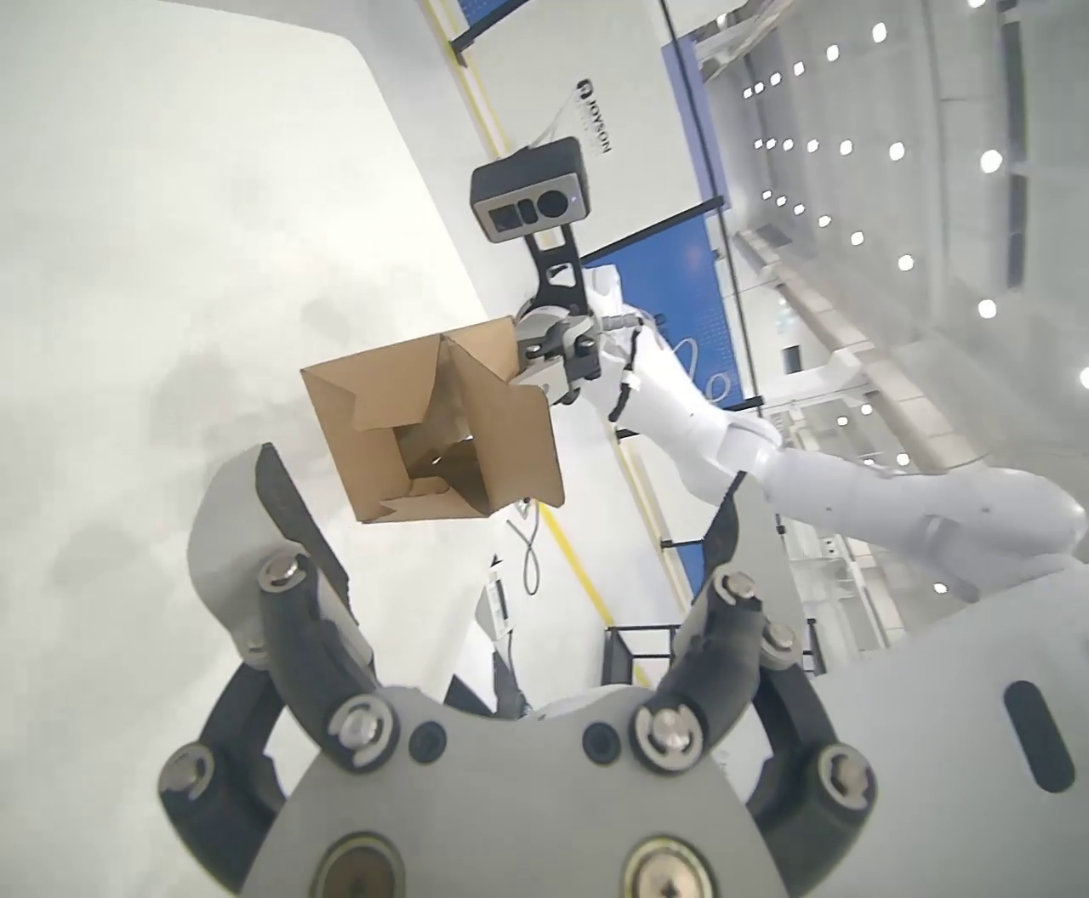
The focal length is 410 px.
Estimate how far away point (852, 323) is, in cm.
502.8
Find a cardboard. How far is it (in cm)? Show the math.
Pixel: (395, 459)
Endpoints: (413, 340), (455, 517)
Span in pixels = √((455 - 413)² + (517 - 340)²) = 182 px
Actual span ≈ 8.5 cm
Depth = focal length × actual span / span in pixels = 410 × 8.5 / 182 = 19.1 cm
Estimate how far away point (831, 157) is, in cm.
468.6
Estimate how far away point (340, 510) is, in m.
0.330
